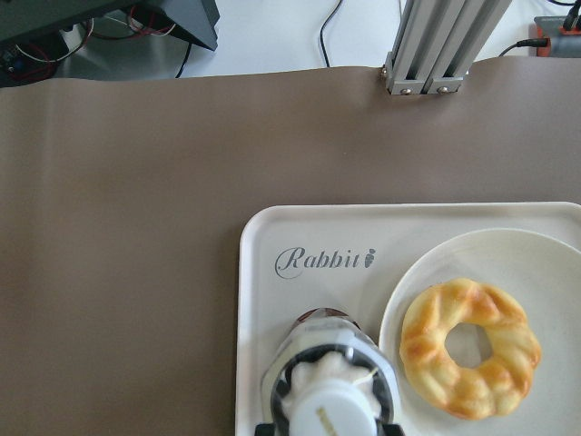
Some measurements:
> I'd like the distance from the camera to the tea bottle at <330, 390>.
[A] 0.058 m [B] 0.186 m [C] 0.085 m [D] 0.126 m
B
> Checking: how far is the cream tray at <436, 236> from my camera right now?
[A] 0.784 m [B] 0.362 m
B
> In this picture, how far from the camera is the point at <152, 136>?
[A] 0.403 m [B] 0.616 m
A
